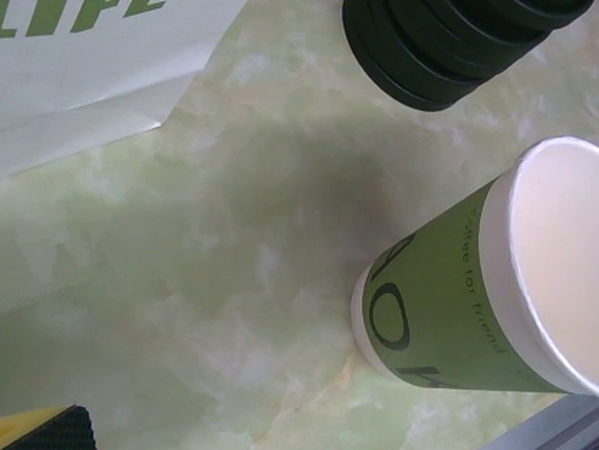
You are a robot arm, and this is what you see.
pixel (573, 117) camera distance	38.4 cm
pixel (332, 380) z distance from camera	24.0 cm
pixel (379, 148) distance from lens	29.1 cm
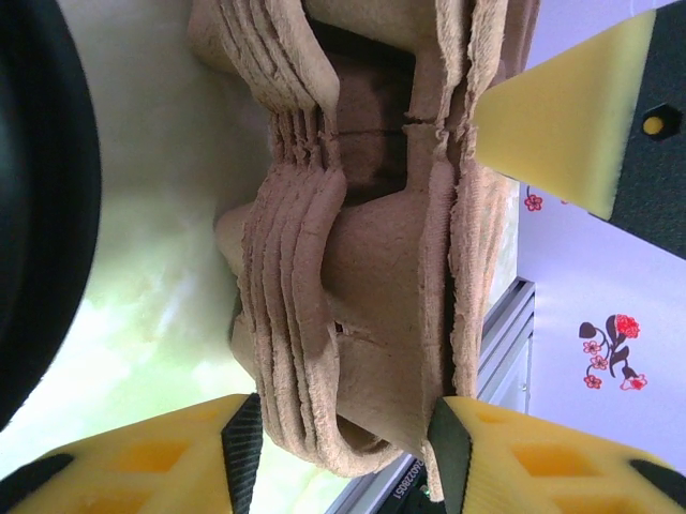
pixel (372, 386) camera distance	10.1 cm
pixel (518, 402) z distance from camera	53.6 cm
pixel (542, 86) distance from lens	8.5 cm
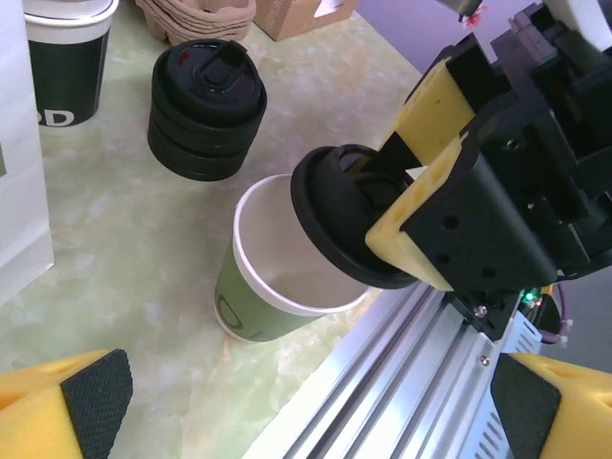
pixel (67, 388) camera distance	7.2 cm
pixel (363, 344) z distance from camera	32.1 cm
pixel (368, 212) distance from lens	17.1 cm
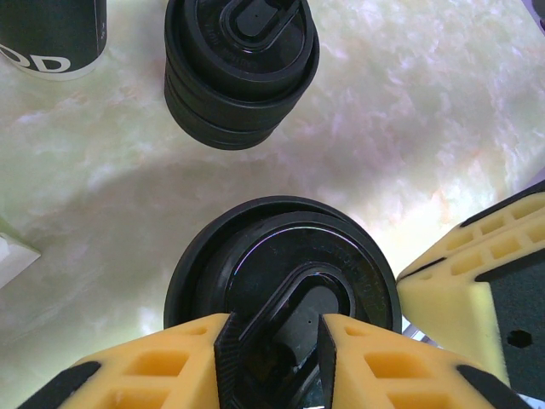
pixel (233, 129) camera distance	21.1 cm
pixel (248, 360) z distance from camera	10.2 cm
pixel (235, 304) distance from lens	10.7 cm
